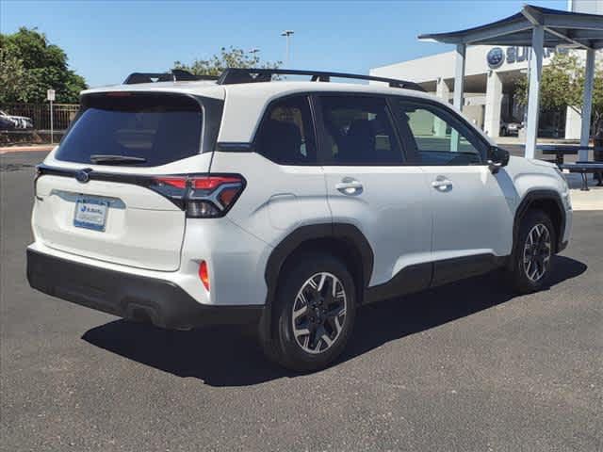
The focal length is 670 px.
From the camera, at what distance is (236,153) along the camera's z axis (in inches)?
149

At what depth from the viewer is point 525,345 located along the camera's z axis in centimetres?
485

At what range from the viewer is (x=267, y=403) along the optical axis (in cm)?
386

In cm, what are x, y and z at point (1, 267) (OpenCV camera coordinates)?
(-338, 47, 753)

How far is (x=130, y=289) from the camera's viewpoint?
3791 mm

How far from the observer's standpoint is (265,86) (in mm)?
4086

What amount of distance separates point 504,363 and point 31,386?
3055 mm

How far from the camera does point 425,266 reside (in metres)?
4.88

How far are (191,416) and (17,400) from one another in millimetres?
1108

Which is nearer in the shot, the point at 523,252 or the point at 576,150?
the point at 523,252

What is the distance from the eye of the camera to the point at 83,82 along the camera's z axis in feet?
184

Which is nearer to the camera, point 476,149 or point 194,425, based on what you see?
point 194,425

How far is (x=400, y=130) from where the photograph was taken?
16.0ft

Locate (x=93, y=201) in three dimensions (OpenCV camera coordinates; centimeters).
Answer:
(-125, -15, 402)

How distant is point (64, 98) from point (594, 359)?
5119 centimetres

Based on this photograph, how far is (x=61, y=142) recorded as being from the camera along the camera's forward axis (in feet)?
14.6

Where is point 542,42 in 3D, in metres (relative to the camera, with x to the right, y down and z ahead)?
(5.13, -3.90, 14.24)

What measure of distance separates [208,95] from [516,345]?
9.29 feet

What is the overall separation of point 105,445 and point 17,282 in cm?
405

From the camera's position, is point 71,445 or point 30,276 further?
point 30,276

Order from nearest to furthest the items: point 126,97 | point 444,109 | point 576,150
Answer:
point 126,97 → point 444,109 → point 576,150

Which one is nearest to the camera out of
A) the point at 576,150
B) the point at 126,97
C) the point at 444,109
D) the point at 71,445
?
the point at 71,445

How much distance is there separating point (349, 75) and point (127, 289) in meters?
2.16
